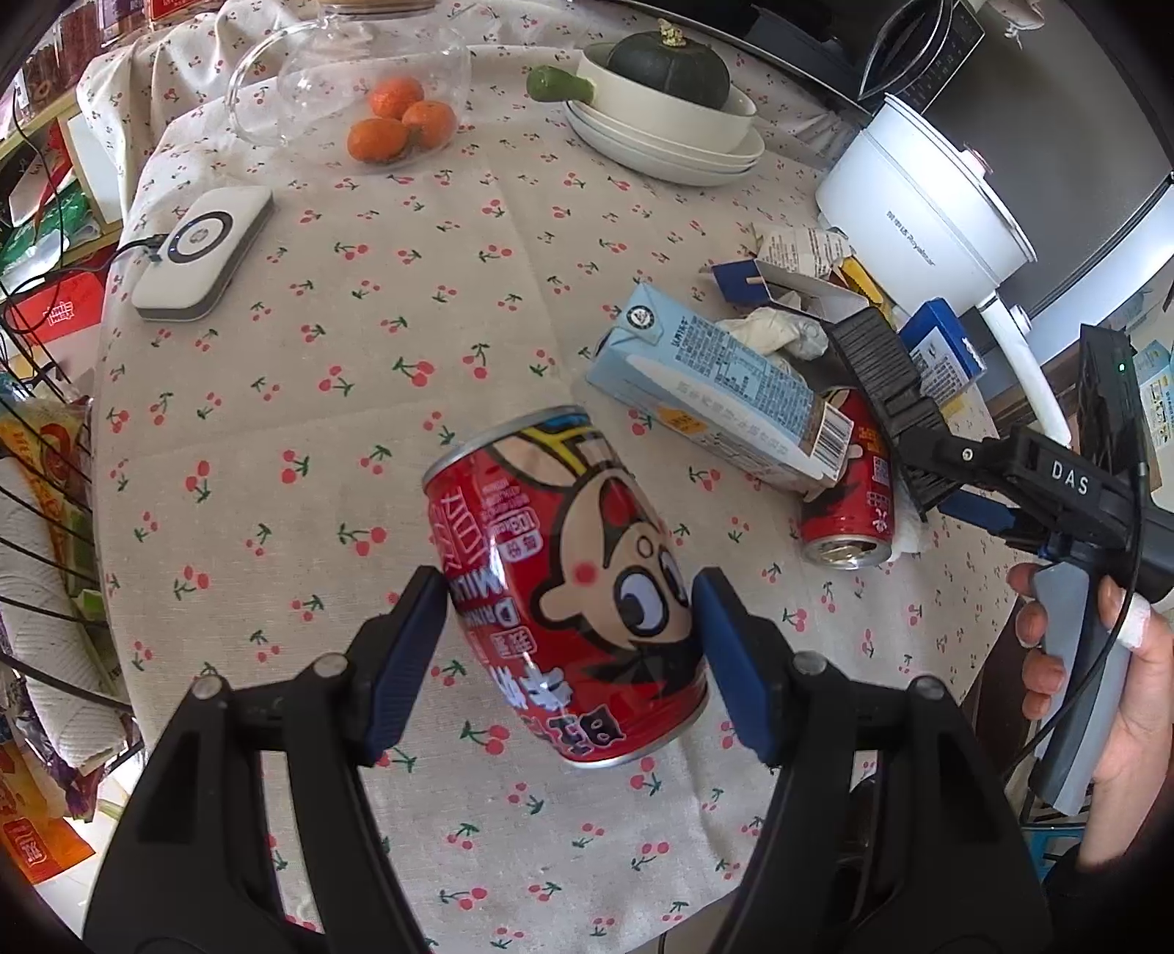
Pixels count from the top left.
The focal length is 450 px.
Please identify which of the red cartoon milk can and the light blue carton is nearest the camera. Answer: The red cartoon milk can.
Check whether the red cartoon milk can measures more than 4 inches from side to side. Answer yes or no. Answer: No.
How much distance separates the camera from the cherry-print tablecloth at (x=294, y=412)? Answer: 6.4 inches.
